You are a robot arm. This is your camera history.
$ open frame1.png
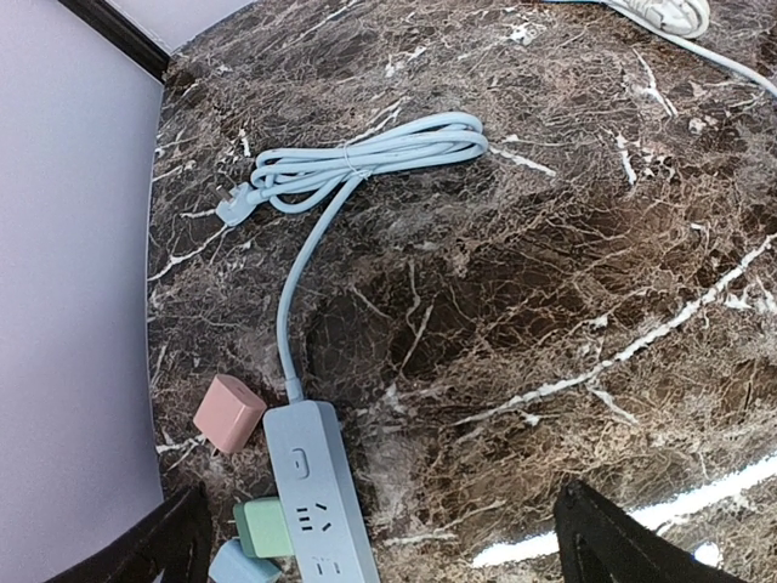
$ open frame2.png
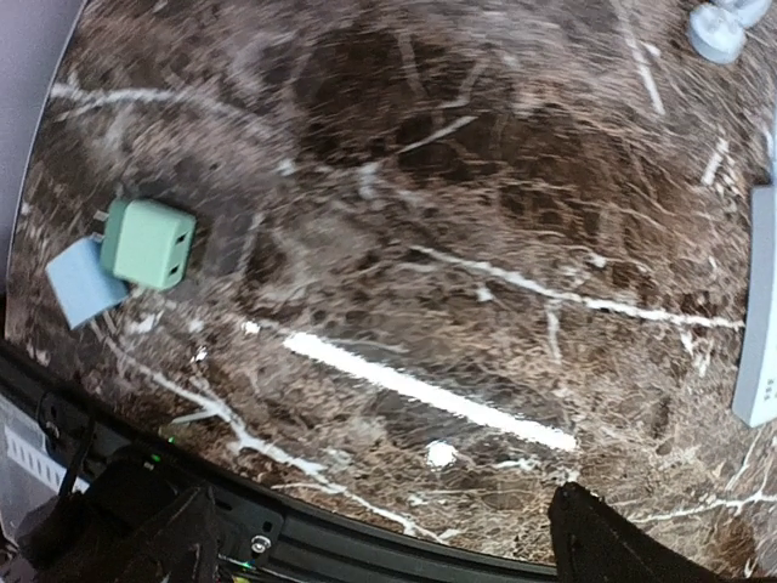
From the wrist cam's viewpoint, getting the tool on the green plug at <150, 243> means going up.
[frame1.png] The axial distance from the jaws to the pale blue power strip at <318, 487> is 4.0 inches.
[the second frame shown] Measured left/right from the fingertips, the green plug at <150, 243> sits 4.8 inches left.
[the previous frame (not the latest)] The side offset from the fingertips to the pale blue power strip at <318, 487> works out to 1.6 inches left.
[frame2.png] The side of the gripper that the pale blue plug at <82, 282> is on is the left.
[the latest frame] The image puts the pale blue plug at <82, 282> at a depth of 7.7 inches.
